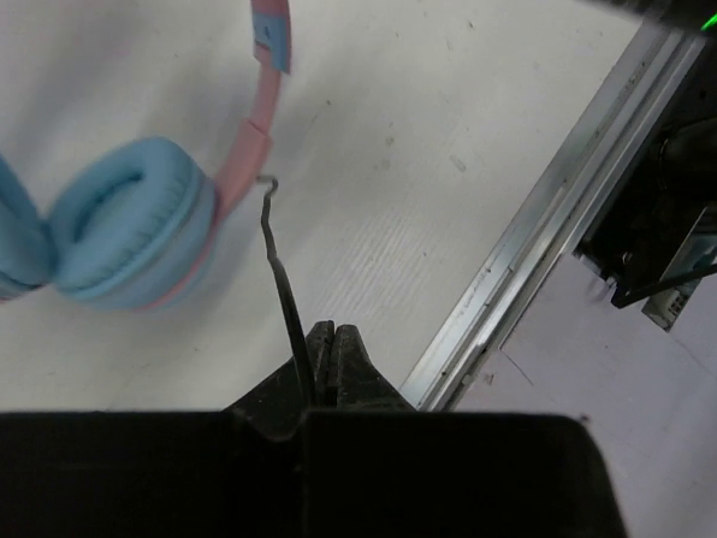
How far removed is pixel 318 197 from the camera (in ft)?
1.049

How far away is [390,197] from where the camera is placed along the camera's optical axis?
32.9 centimetres

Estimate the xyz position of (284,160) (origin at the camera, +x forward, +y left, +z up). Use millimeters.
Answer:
(314, 49, 71)

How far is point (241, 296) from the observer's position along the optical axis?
0.314 m

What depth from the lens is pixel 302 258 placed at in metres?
0.320

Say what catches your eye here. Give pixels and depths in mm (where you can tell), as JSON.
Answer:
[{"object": "black cord", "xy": [284, 289]}, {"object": "headphones", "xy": [129, 223], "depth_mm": 197}]

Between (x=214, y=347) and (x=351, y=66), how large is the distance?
0.209 metres

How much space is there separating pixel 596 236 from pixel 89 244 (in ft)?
1.096

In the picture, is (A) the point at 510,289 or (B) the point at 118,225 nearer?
(B) the point at 118,225

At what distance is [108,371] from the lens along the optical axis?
30.0 centimetres

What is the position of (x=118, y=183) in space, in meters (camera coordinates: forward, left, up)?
(0.213, 0.109, 0.039)

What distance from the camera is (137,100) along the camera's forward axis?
0.295 m

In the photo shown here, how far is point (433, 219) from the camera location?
1.103 ft

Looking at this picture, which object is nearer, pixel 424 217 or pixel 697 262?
pixel 424 217

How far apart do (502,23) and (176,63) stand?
224 mm

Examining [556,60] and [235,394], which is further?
[556,60]

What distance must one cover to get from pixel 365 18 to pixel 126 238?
0.727 feet

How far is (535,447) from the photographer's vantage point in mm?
33
